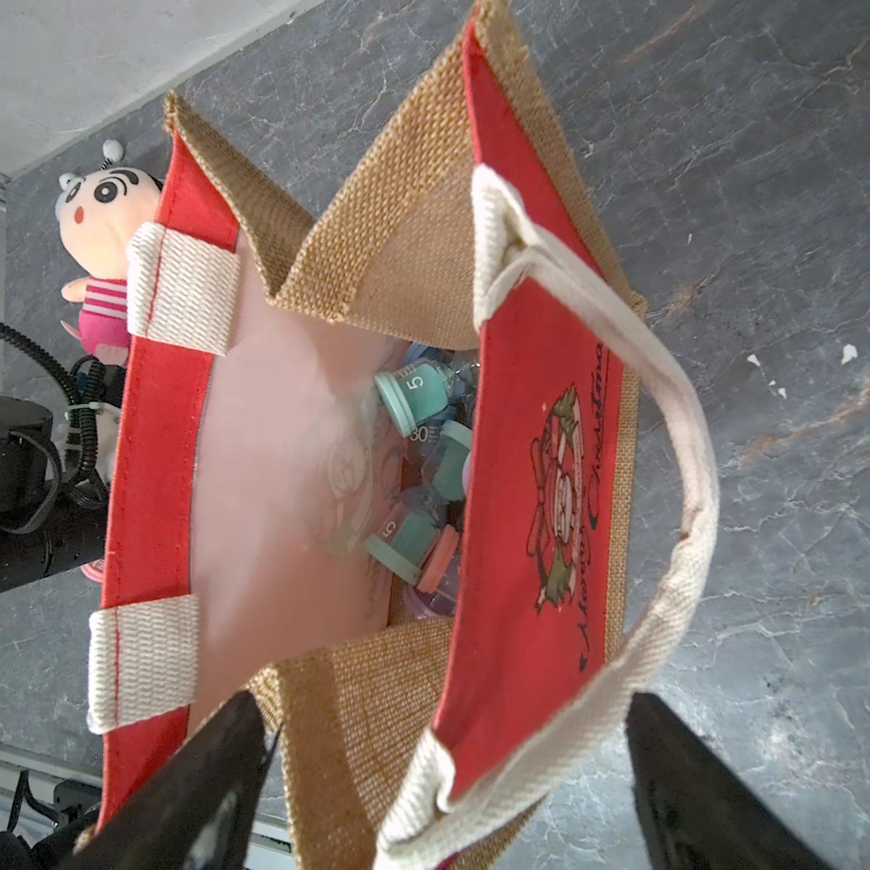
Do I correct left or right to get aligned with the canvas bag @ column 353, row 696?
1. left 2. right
1
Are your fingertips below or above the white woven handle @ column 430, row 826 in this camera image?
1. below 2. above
2
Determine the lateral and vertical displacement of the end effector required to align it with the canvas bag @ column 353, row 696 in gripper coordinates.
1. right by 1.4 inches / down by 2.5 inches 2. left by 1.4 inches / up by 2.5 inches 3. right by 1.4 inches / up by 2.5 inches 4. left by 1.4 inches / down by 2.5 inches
4
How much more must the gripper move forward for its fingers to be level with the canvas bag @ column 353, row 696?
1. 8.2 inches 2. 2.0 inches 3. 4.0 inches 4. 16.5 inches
2
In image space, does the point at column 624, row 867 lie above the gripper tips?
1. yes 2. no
2
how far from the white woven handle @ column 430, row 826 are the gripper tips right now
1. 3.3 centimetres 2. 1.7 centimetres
1
